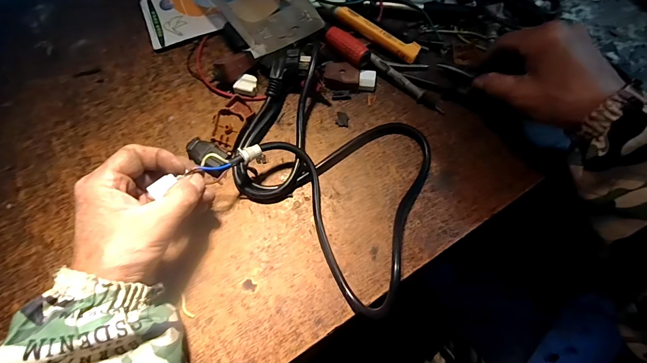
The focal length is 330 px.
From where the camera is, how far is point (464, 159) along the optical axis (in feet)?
1.169

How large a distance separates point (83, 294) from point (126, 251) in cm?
3.6

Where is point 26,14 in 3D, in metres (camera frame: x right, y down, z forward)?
(-0.377, -0.211, 0.423)

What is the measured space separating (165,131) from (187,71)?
0.266ft

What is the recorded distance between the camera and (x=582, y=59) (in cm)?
27.4

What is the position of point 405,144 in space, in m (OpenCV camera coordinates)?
(0.089, -0.041, 0.364)

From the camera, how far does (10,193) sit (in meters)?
0.341

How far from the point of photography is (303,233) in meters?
0.328

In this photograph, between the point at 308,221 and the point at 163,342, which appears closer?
the point at 163,342

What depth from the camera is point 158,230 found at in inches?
9.64

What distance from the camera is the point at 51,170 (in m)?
0.349

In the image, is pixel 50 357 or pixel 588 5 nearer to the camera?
pixel 50 357

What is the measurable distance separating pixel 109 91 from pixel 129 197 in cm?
20.3

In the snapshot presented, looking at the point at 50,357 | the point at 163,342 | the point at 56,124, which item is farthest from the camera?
the point at 56,124

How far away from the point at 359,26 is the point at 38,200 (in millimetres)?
388

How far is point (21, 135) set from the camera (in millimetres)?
366

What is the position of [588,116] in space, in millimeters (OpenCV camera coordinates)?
(211, -52, 266)

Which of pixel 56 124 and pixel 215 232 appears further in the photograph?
pixel 56 124

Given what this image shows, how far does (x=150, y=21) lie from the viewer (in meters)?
0.420

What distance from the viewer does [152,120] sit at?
0.374 meters

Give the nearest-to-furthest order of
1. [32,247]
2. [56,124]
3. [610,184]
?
[610,184]
[32,247]
[56,124]

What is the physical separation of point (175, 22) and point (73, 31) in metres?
0.128

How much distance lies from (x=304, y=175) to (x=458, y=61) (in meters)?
0.233
